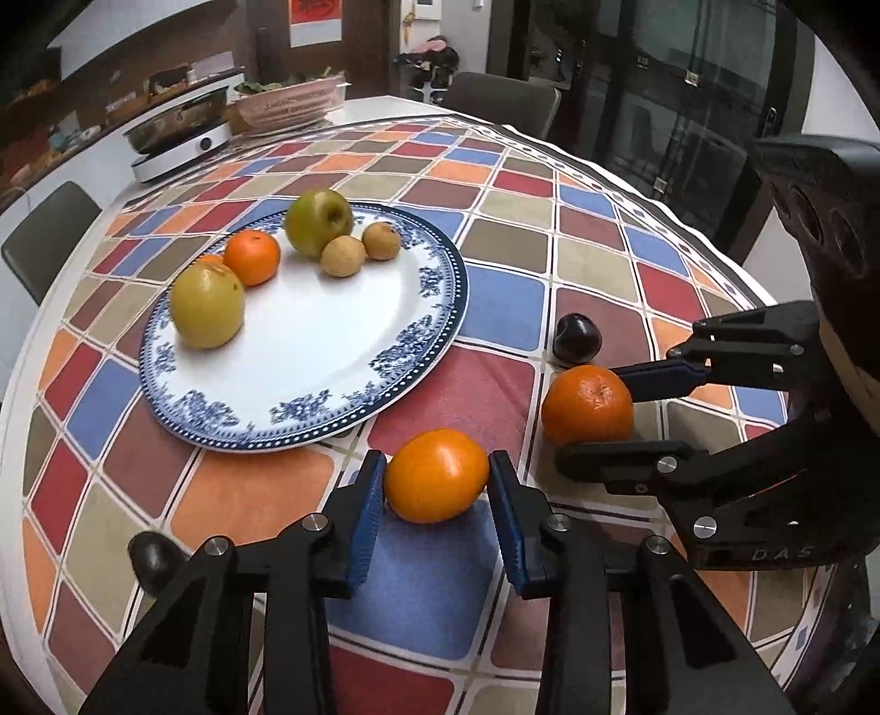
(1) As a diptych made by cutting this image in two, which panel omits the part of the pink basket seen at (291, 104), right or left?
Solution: right
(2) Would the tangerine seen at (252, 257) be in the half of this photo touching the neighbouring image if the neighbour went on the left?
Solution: yes
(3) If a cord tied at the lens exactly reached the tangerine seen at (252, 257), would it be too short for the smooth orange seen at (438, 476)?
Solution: no
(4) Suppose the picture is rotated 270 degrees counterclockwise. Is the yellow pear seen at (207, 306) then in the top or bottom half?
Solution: top
